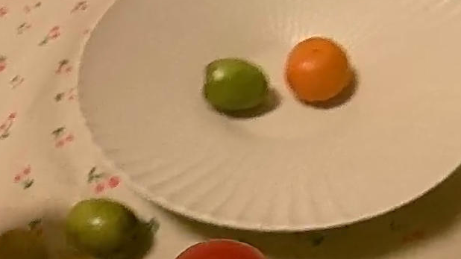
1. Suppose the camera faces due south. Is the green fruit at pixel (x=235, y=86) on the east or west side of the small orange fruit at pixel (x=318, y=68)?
East.
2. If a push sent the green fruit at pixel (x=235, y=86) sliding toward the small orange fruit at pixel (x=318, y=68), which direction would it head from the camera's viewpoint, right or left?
Right.
